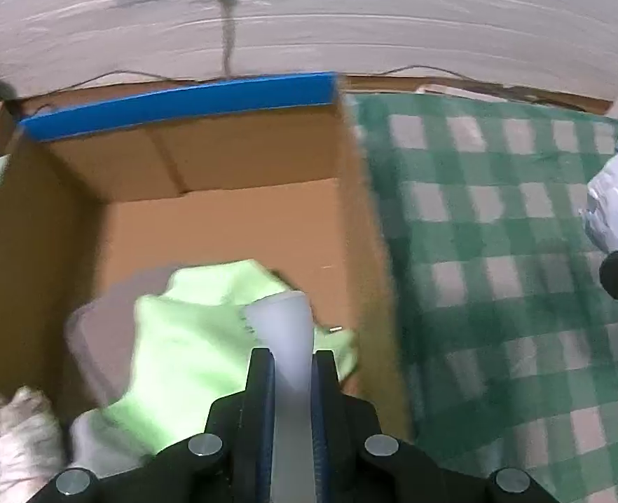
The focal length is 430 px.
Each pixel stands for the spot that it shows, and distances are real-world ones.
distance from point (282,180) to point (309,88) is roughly 9.9 centimeters
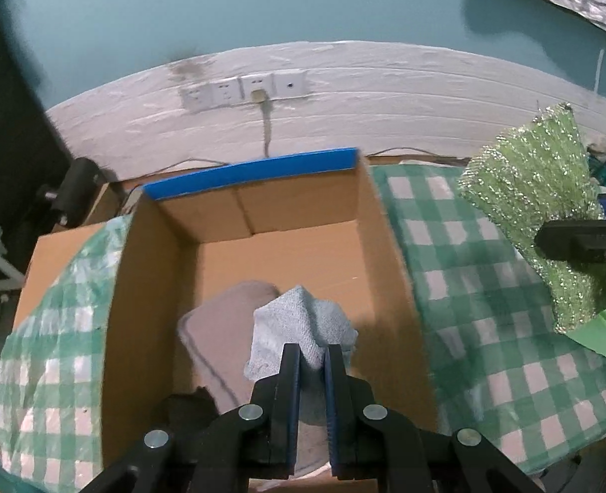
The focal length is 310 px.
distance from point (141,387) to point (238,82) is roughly 73.8 centimeters
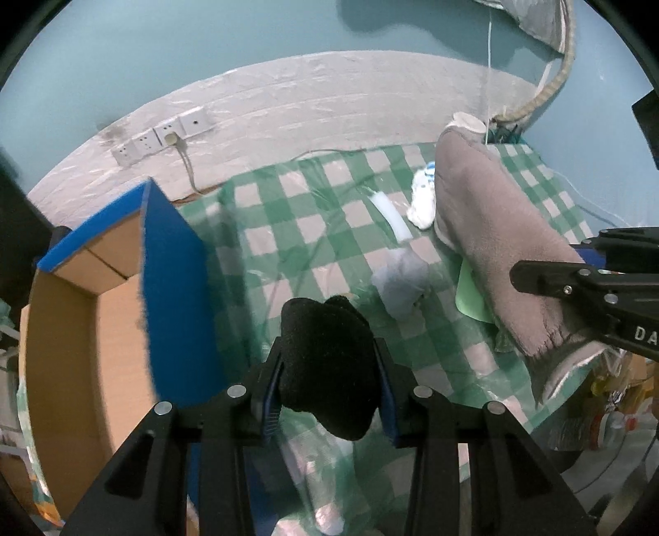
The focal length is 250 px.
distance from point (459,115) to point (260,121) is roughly 62.5 centimeters
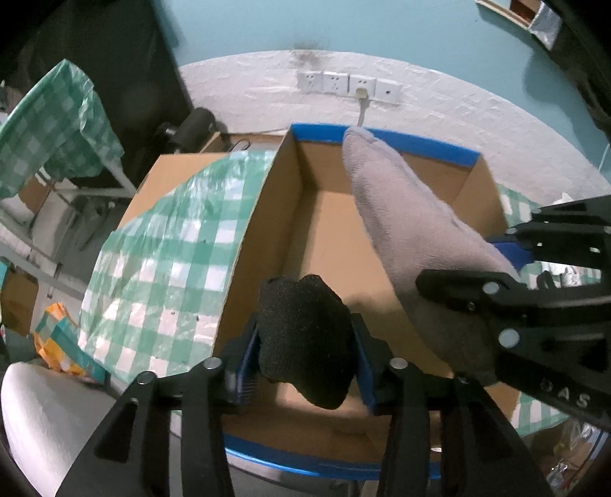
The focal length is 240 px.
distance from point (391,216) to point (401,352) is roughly 17.2 centimeters
